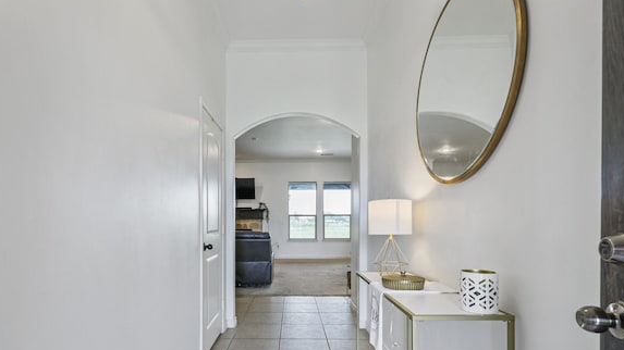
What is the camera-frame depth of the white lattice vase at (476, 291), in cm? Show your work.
Edge pixels: (479, 269), (479, 314)
True size across the line of sight ≈ 15.8 cm
Size in pixels = 314 - 269 = 45 px
Focal length ≈ 320 px
Distance from the camera = focal length * true size / size in pixels = 320 * 15.8 / 45 = 112.4 cm
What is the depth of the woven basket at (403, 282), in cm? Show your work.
Edge pixels: (381, 281), (424, 282)
True size across the line of sight ≈ 22.0 cm
Size in pixels = sqrt((424 - 381)^2 + (282 - 281)^2) = 43 px
Distance from the camera = focal length * true size / size in pixels = 320 * 22.0 / 43 = 163.7 cm
